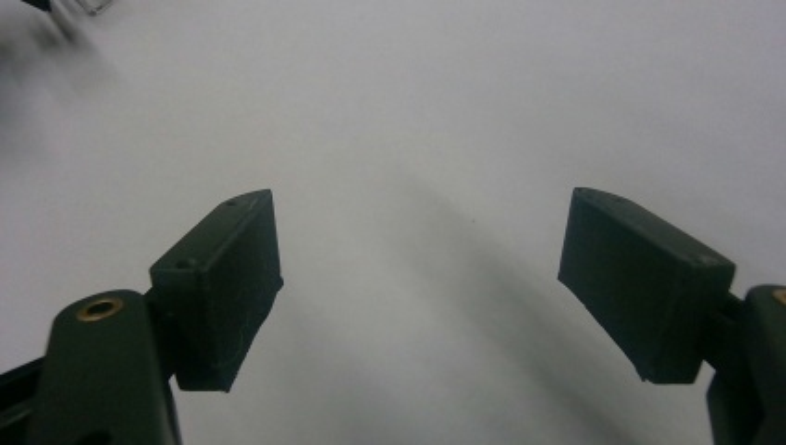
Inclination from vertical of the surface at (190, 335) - 44°
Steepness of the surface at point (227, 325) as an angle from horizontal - 80°
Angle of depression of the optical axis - 61°
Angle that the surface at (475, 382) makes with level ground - 0°
